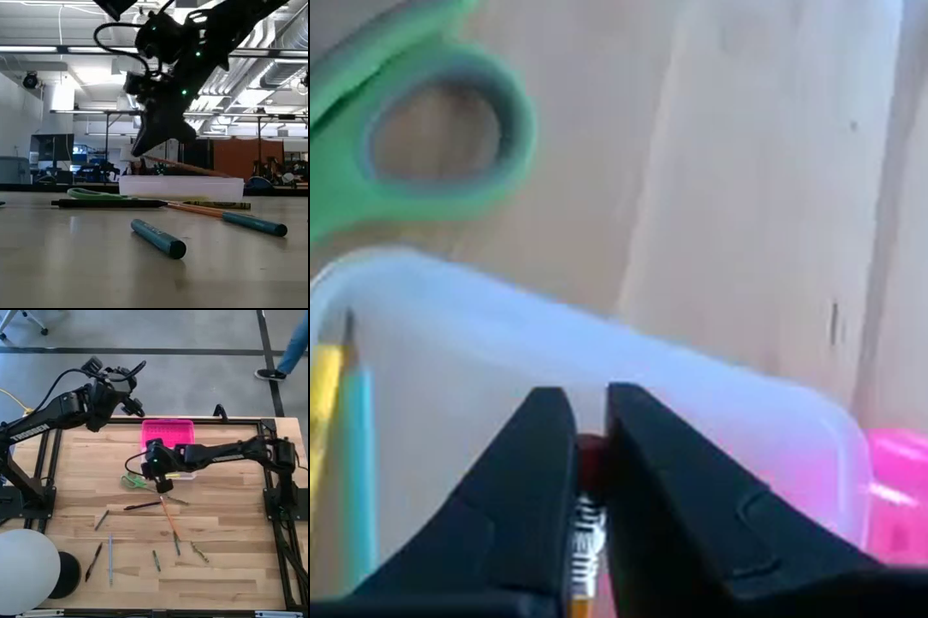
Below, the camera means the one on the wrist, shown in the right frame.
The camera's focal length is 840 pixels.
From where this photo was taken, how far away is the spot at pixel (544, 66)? The spot at pixel (544, 66) sits about 0.21 m away.
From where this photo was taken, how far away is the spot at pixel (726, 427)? The spot at pixel (726, 427) sits about 0.21 m away.
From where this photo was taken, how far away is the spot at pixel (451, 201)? The spot at pixel (451, 201) sits about 0.18 m away.
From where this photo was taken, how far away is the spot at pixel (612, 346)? The spot at pixel (612, 346) sits about 0.20 m away.
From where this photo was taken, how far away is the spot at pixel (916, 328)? The spot at pixel (916, 328) sits about 0.28 m away.
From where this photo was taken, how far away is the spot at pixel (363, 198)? The spot at pixel (363, 198) sits about 0.17 m away.
